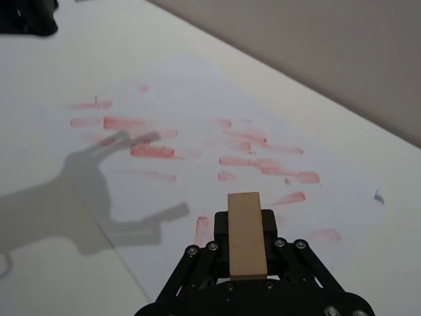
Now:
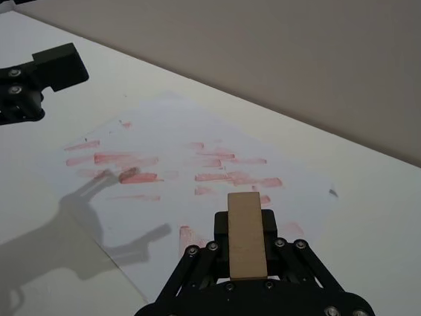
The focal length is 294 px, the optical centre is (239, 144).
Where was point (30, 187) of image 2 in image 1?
[27, 146]
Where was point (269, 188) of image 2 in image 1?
[304, 184]
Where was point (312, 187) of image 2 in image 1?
[354, 189]
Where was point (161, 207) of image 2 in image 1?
[176, 190]
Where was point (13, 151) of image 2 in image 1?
[11, 100]
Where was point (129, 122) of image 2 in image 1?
[147, 84]
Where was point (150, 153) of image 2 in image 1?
[169, 124]
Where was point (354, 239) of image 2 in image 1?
[402, 259]
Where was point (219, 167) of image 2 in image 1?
[248, 152]
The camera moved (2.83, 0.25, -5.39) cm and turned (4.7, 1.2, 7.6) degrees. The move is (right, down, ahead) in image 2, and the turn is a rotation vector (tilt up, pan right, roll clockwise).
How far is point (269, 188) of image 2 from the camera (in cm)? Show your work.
Same point in image 1: (304, 184)
Lens distortion: small
Corrected for the turn = (304, 184) rotated by (-4.7, -1.2, -7.6) degrees = (305, 200)
Parallax in x = 305 − 269 = 36 px
Pixels from centre = 305 − 239 = 66 px
Depth = (focal length × move right − pixels from centre × move ahead) ÷ parallax = (294 × 2.83 − 66 × (-5.39)) ÷ 36 = (832.02 − (-355.74)) ÷ 36 = 1187.76 ÷ 36 = 33.0 cm
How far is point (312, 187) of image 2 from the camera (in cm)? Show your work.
Same point in image 1: (354, 189)
Lens distortion: small
Corrected for the turn = (354, 189) rotated by (-4.7, -1.2, -7.6) degrees = (355, 198)
Parallax in x = 355 − 312 = 43 px
Pixels from centre = 355 − 239 = 116 px
Depth = (focal length × move right − pixels from centre × move ahead) ÷ parallax = (294 × 2.83 − 116 × (-5.39)) ÷ 43 = (832.02 − (-625.24)) ÷ 43 = 1457.26 ÷ 43 = 33.9 cm
